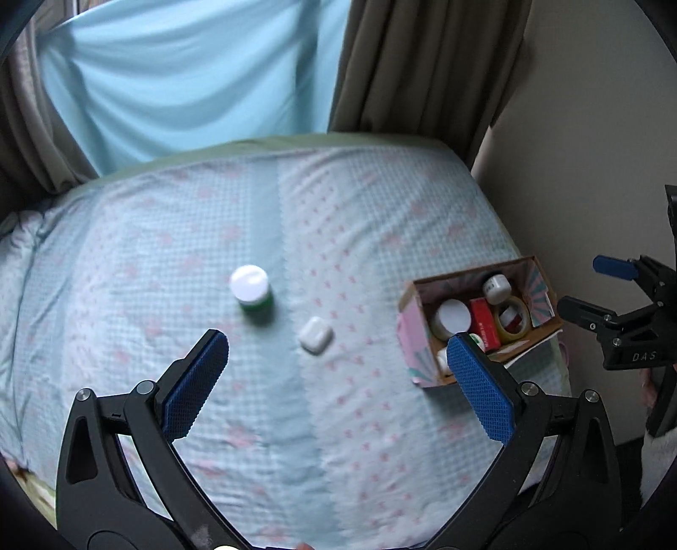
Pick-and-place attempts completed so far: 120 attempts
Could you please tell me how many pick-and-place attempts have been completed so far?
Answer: So far, 120 attempts have been completed.
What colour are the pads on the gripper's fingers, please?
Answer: The pads on the gripper's fingers are blue.
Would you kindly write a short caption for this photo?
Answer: A gripper reaches over a patterned bedspread with a few small items and a box of assorted things on it.
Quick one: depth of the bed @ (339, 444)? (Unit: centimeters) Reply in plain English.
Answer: It's roughly 34.0 centimetres from the lens.
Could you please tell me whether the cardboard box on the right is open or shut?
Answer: It is open.
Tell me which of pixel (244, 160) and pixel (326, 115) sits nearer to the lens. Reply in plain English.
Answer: I'd say pixel (244, 160).
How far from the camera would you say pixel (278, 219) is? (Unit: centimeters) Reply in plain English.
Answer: The depth is 55.6 centimetres.
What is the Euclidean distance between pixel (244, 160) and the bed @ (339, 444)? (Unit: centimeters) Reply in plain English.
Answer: Best guess: 68.9 centimetres.
